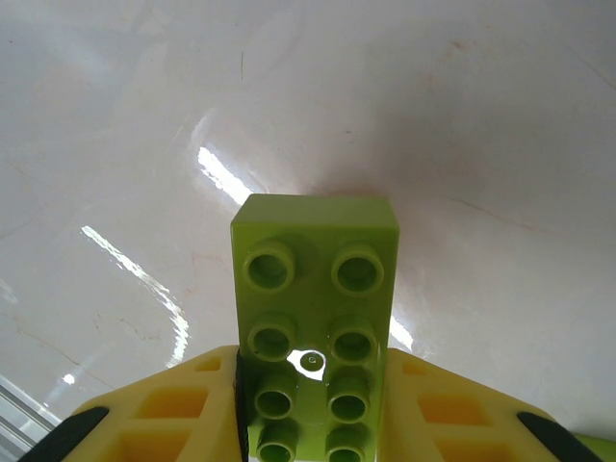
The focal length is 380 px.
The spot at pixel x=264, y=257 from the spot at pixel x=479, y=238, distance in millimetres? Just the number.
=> 82
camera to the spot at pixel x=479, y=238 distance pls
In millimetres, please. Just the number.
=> 124
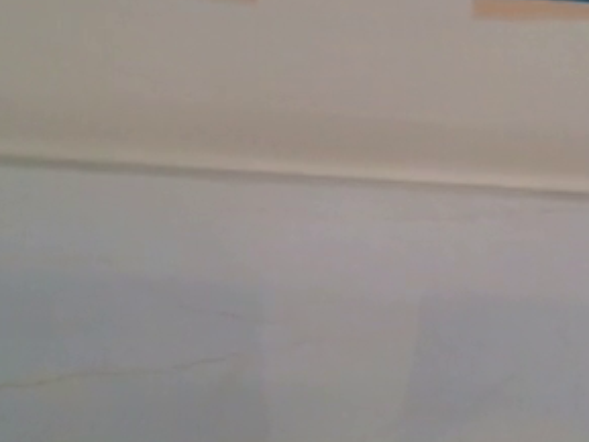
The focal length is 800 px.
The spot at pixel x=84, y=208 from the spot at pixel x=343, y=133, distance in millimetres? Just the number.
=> 176
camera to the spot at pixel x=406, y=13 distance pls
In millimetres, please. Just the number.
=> 494
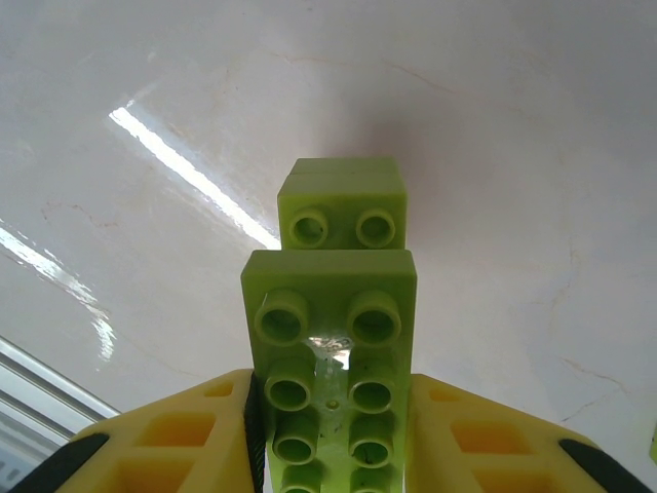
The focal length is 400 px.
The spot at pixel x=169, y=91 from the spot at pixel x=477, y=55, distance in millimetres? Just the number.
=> 121
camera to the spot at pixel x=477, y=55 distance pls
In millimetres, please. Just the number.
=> 149
